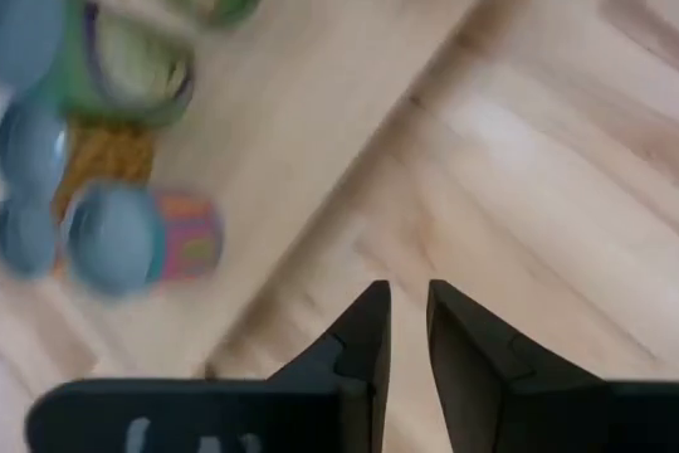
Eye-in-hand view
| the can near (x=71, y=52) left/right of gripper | Left |
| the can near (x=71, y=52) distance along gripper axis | 11.4 cm |
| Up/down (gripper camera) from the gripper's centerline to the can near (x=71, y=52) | Up |
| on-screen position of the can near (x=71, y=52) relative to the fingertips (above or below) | Above |
